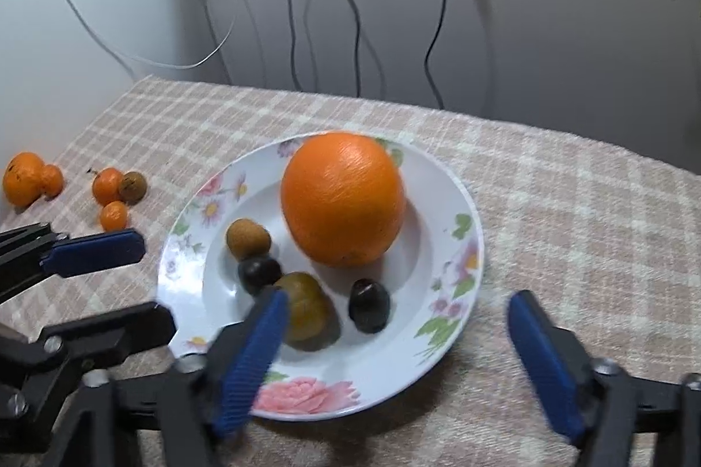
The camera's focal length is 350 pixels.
Q: How much jaw opening does the orange at (x=341, y=192) require, in cm? Leave out the unit.
A: 5.9
Q: Depth estimate for the orange at (x=341, y=192), please. Give it in cm. Leave out the unit.
A: 15.4
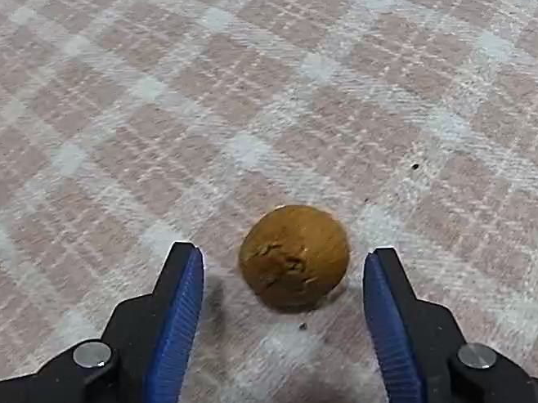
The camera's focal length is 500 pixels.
Q: How much jaw opening does the brown fruit at (x=293, y=257) require, in cm? Leave out the unit.
A: 2.7
Q: Depth estimate for the brown fruit at (x=293, y=257), please. Give it in cm. Leave out the unit.
A: 11.4
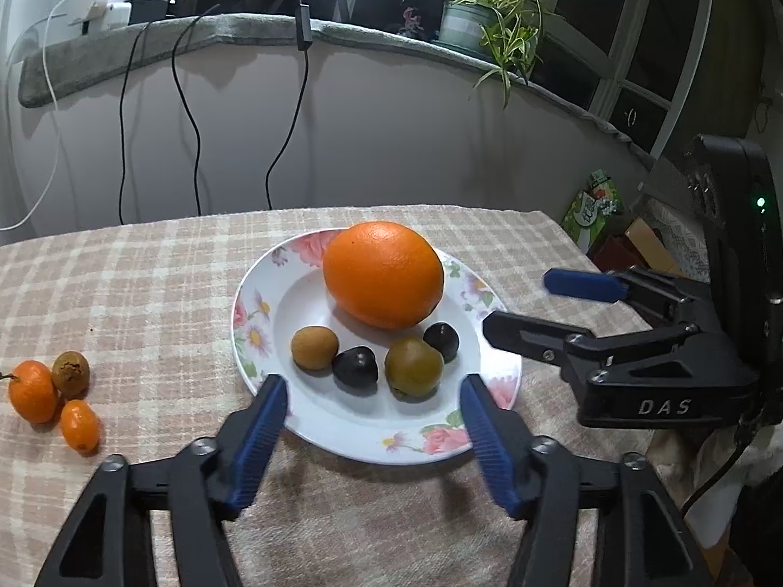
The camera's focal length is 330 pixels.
Q: How much jaw opening does the big orange at (x=381, y=272) require, in cm? Leave out the unit.
A: 7.2
Q: Depth estimate for the plate, please. Give it in cm. Leave out the unit.
A: 20.5
